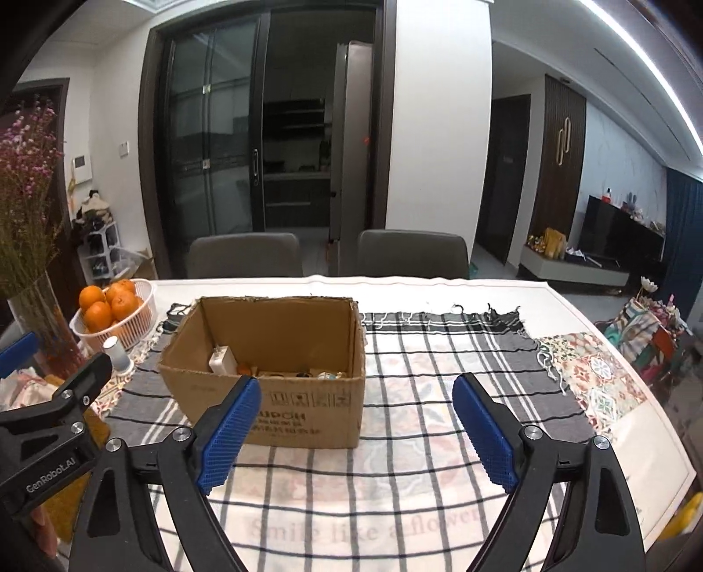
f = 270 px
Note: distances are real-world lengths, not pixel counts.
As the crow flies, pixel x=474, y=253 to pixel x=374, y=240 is 2.77 m.
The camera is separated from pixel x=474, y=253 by 3.13 m.
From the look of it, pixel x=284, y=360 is 0.42 m from the camera.
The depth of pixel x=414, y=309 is 0.63 m.
